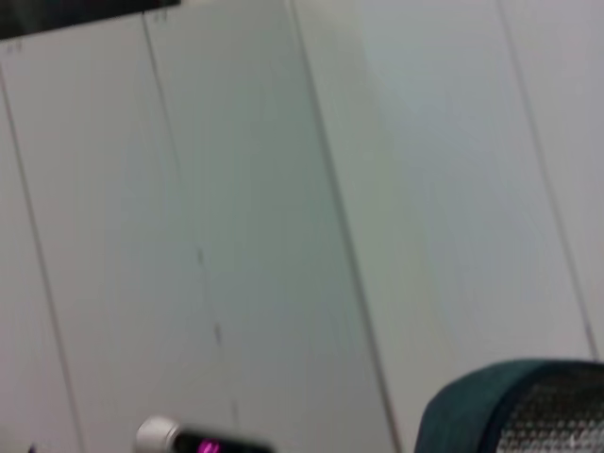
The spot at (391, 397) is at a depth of 138 cm.
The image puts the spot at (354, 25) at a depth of 113 cm.
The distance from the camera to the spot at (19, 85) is 154 cm.
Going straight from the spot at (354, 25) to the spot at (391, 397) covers 85 cm.
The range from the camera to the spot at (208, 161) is 157 cm.
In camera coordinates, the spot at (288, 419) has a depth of 146 cm.
